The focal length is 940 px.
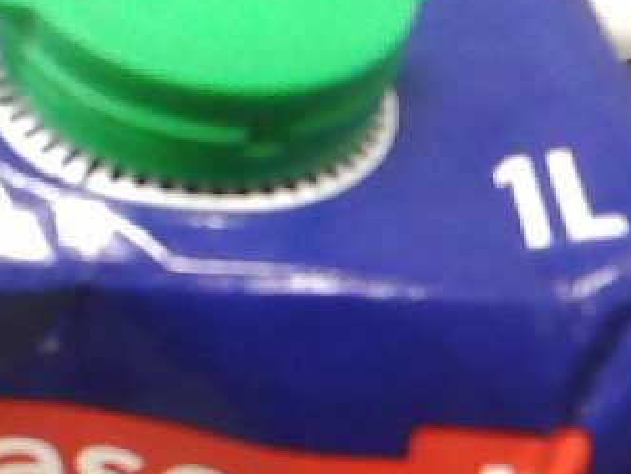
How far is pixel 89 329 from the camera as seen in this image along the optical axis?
2.13 inches

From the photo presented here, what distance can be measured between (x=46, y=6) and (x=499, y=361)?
33 millimetres

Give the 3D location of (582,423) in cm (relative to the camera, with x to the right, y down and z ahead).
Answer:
(1.6, 1.1, 5.9)

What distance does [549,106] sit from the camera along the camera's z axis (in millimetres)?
64

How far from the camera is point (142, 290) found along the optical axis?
0.053 metres

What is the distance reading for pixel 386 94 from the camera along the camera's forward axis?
6.3 centimetres

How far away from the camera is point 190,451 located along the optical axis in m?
0.060

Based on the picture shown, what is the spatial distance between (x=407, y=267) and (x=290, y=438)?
1.4 centimetres

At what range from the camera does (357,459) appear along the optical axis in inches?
2.37

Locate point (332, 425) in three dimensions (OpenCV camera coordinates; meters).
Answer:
(0.001, 0.012, 0.059)

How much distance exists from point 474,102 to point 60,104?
0.088 feet

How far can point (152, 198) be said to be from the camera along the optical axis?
55 millimetres

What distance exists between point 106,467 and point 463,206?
28 millimetres

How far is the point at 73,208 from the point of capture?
54 millimetres

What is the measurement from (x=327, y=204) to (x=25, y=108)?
0.78 inches

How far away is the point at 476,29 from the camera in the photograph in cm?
6.8

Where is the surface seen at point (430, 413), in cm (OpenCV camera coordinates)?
(0.7, 1.1, 5.8)
